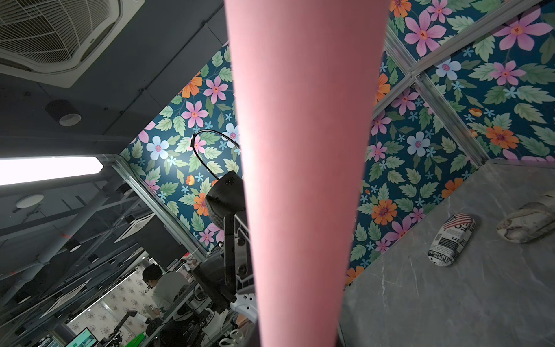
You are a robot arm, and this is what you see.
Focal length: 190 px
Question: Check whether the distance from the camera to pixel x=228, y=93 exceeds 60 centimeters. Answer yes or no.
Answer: yes

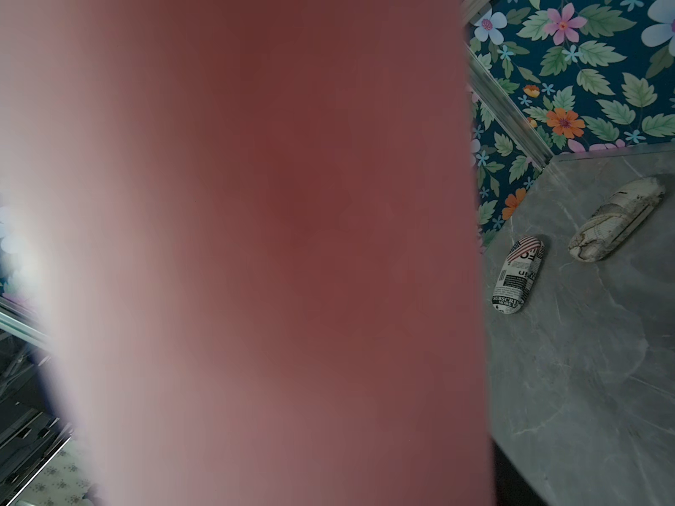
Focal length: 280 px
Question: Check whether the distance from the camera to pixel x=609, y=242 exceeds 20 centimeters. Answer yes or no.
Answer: yes

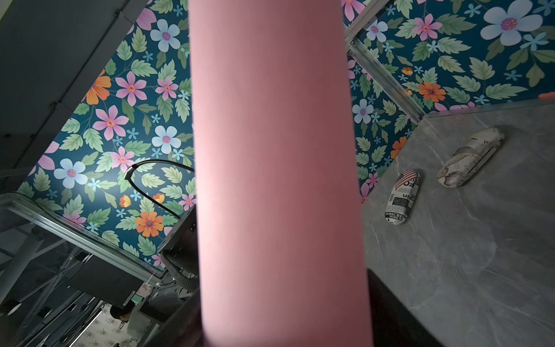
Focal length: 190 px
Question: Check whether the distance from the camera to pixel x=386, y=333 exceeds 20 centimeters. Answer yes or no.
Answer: no

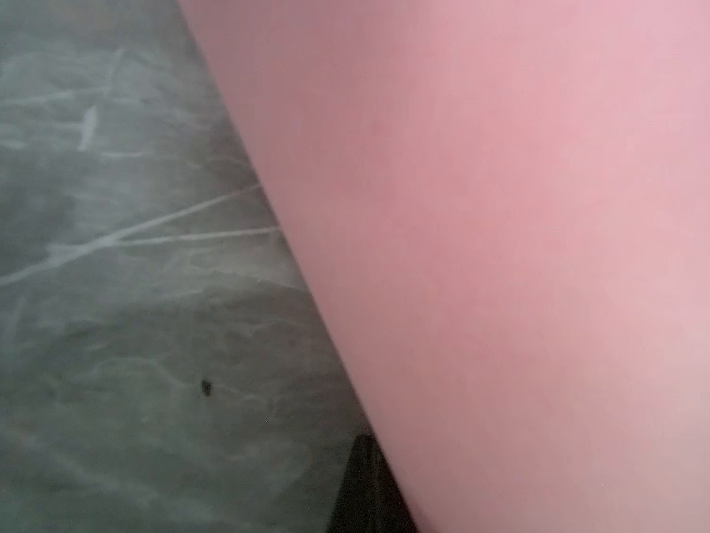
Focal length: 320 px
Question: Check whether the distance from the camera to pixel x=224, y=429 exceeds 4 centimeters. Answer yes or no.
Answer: yes

